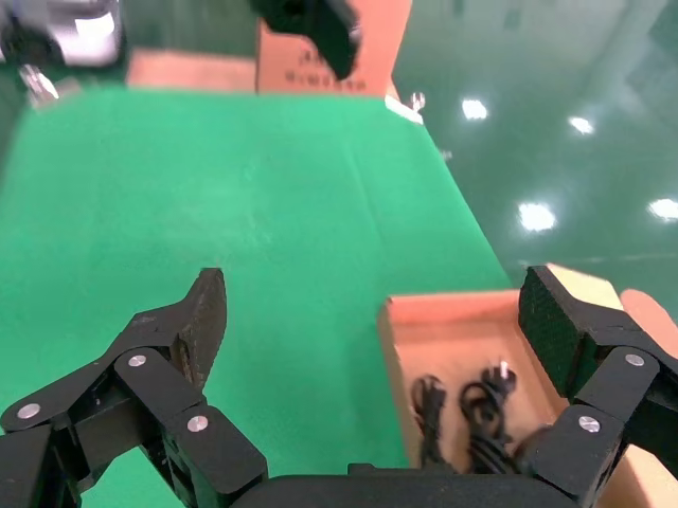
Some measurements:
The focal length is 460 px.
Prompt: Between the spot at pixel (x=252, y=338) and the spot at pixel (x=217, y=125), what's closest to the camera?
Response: The spot at pixel (x=252, y=338)

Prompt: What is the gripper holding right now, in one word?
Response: Nothing

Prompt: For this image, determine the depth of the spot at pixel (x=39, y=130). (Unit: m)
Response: Approximately 0.602 metres

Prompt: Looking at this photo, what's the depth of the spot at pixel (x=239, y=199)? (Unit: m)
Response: Approximately 0.592 metres

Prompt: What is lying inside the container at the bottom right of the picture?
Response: Bundled black cables are lying inside it.

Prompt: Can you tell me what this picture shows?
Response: Black gripper jaws reach over a green-covered surface with an open cardboard box of black cables at the lower right, and a shiny green floor lies beyond.

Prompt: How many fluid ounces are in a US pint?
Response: 16 fluid ounces

